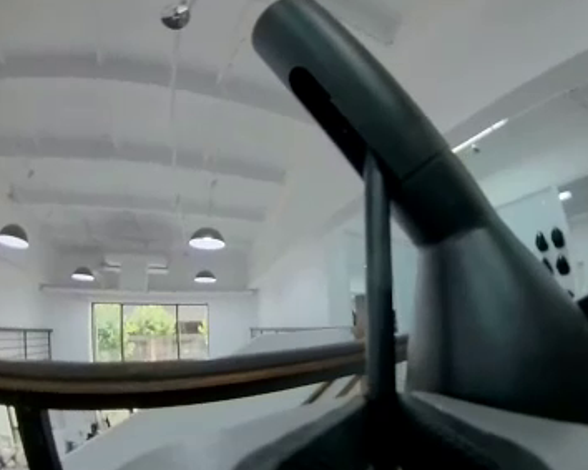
depth of point [480, 171] (centimetres): 329.5
the thin dark rod near [374, 347] depth (from camera) (centimetres): 10.7
